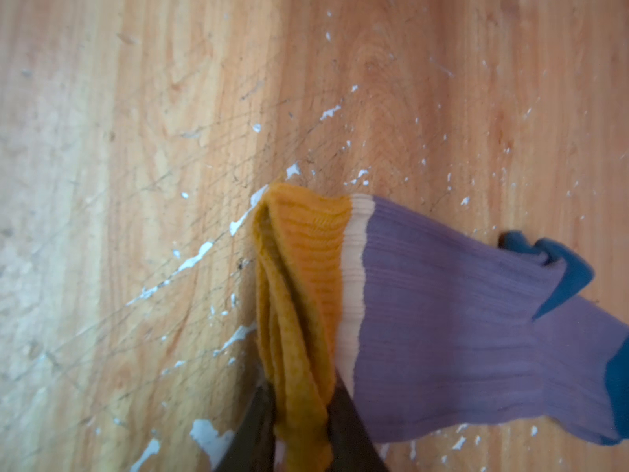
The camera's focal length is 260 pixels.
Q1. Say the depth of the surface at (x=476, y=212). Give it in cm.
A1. 16.2

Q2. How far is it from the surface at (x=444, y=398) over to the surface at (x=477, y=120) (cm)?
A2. 14.9

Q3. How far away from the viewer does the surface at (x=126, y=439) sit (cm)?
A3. 7.8

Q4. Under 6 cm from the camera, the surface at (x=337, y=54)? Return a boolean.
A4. false

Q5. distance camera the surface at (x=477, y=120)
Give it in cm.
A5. 16.5

